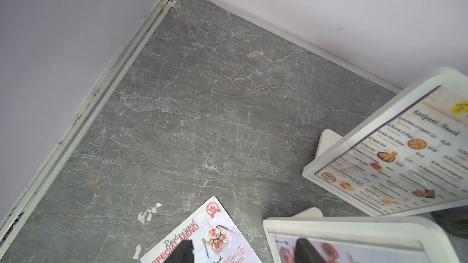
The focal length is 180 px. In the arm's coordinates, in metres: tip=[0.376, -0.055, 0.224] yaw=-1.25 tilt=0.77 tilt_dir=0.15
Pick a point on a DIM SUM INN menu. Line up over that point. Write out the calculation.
DIM SUM INN menu: pixel (418, 164)
Going straight down, the gripper lands at: (220, 220)
Gap right in the image ≈ 0.230 m
Gap up in the image ≈ 0.066 m
Image right, in the arm's axes = (cos(yaw), sin(yaw)) = (cos(-1.25), sin(-1.25)) = (0.315, -0.949)
Image up, in the arm's axes = (-sin(yaw), cos(yaw)) = (0.949, 0.315)
Move = gap right × image right + gap up × image up = 0.230 × (0.315, -0.949) + 0.066 × (0.949, 0.315) = (0.135, -0.197) m
Goal = tip + move = (0.376, -0.055) + (0.135, -0.197) = (0.511, -0.252) m
Length of the move = √(0.135² + (-0.197)²) = 0.239 m
Already lined up (within 0.02 m)? 0.239 ≥ 0.02, so no
